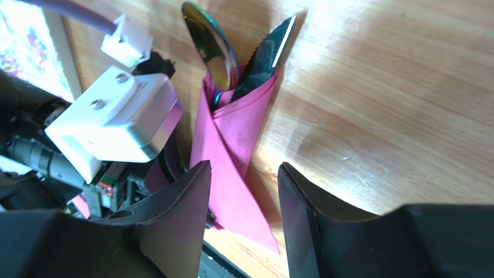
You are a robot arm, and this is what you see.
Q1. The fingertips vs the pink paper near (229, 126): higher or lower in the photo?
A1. lower

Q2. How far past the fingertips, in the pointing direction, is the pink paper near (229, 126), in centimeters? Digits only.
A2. 2.3

